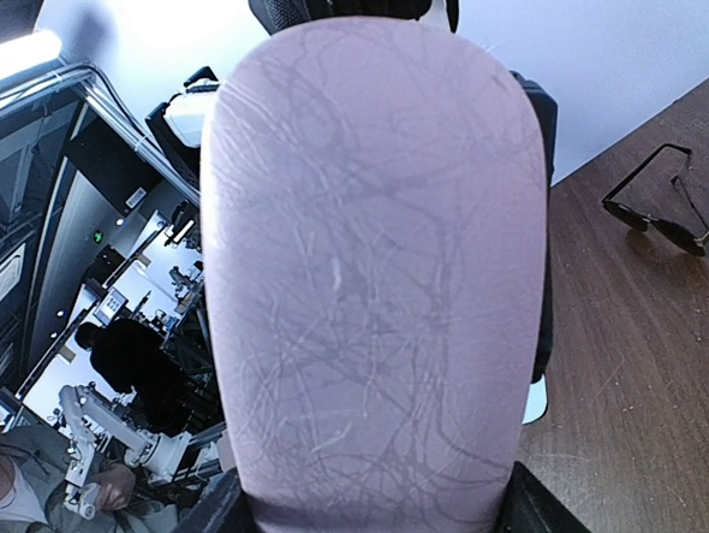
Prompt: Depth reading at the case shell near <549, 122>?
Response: Approximately 11 cm.

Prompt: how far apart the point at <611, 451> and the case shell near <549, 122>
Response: Approximately 27 cm.

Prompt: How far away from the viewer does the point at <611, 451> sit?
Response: Approximately 25 cm.

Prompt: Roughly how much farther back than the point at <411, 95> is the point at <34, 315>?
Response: Approximately 406 cm.

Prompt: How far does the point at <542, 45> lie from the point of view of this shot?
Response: Approximately 49 cm.

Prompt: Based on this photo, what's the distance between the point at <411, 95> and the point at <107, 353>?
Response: Approximately 299 cm.

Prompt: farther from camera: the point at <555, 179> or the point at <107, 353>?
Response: The point at <107, 353>.

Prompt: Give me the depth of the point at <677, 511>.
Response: Approximately 17 cm.

